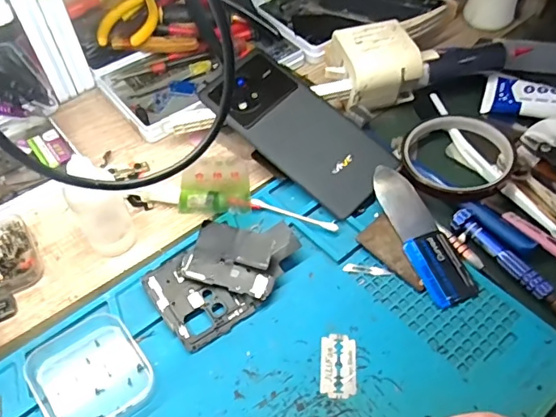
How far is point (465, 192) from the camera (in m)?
0.385
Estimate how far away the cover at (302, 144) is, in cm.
39.9
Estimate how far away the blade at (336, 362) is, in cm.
31.1
